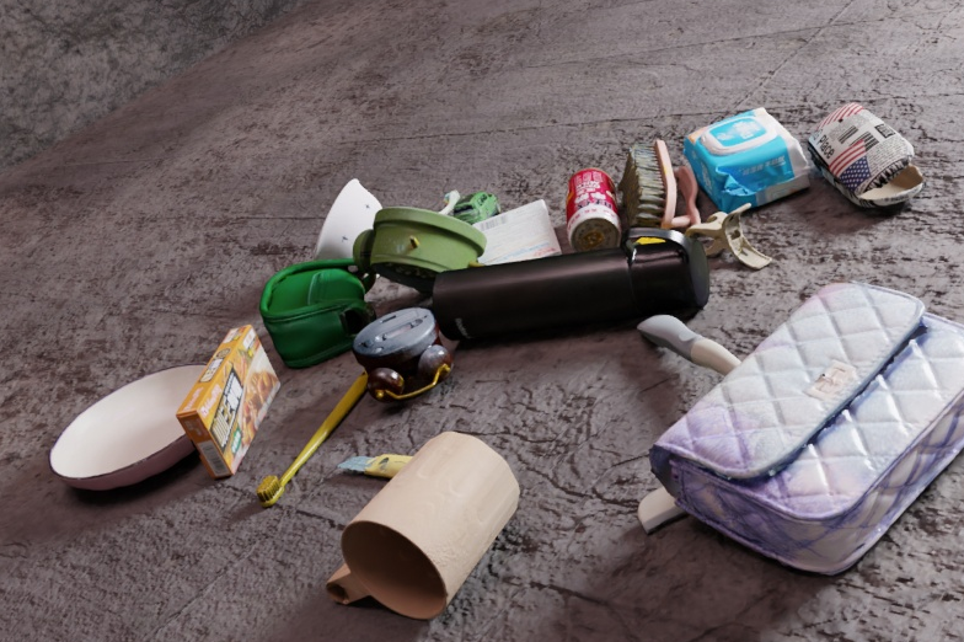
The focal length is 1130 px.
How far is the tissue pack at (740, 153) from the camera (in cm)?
112.1
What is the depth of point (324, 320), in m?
1.157
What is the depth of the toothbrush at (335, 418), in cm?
100.8
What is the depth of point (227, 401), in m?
1.051
